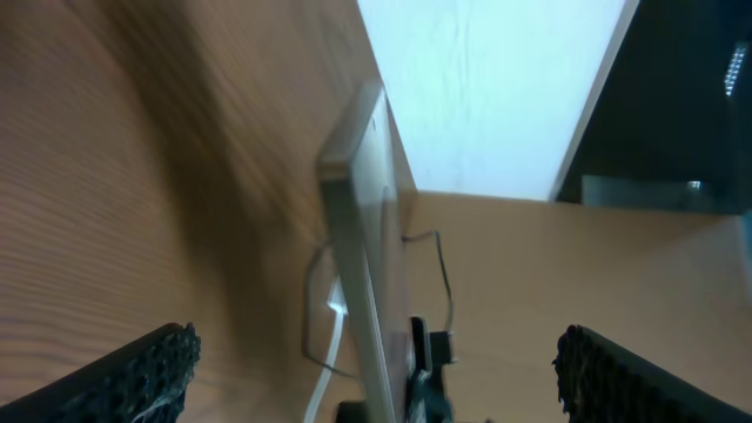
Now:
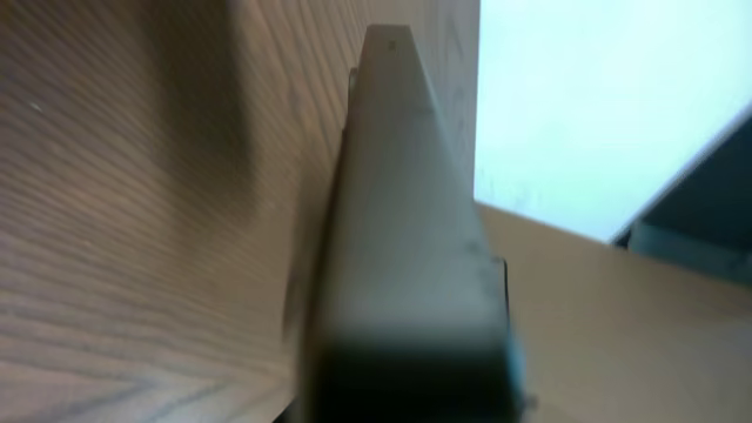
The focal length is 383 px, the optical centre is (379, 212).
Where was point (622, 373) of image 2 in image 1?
[587, 318]
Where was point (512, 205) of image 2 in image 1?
[453, 186]
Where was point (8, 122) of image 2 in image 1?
out of view
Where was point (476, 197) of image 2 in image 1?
[418, 187]
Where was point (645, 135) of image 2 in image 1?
[540, 89]
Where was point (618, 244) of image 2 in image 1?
[560, 200]
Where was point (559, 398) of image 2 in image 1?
[538, 358]
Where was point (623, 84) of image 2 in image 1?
[503, 45]
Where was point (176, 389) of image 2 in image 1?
hidden
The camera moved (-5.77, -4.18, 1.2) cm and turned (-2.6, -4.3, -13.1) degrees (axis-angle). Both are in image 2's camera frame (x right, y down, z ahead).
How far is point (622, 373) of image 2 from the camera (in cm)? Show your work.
Match in image 1: (587, 318)
Lens distortion: small
Corrected for the turn = (587, 318) rotated by (2.6, 4.3, 13.1) degrees = (593, 352)
Disparity in x = 593 - 622 = -29 px
Pixels from centre = 593 - 379 = 214 px
Depth = (focal length * move right - pixels from centre * move ahead) / disparity = (383 * (-5.77) - 214 * 1.2) / (-29) = (-2209.91 - 256.8) / (-29) = -2466.71 / (-29) = 85.1 cm
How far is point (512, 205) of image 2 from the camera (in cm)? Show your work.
Match in image 1: (453, 186)
Lens distortion: small
Corrected for the turn = (453, 186) rotated by (2.6, 4.3, 13.1) degrees = (489, 189)
Disparity in x = 489 - 512 = -23 px
Pixels from centre = 489 - 379 = 110 px
Depth = (focal length * move right - pixels from centre * move ahead) / disparity = (383 * (-5.77) - 110 * 1.2) / (-23) = (-2209.91 - 132) / (-23) = -2341.91 / (-23) = 101.8 cm
